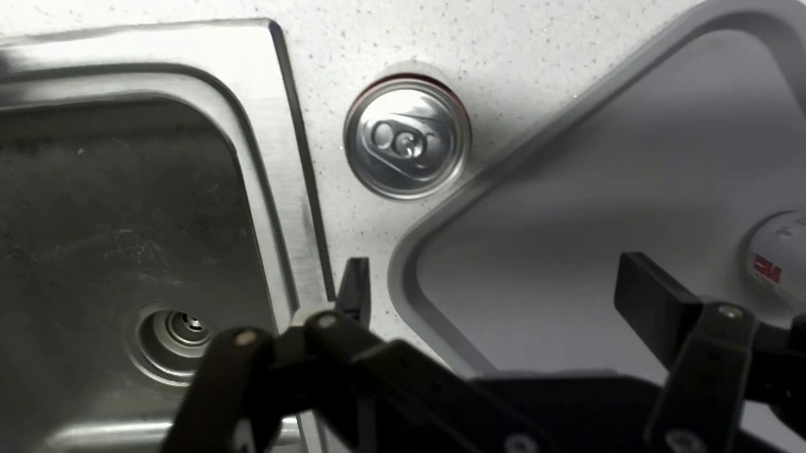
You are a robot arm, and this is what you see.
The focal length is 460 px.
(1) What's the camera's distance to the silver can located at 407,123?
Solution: 19.2 cm
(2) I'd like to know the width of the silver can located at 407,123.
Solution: 5.5 cm
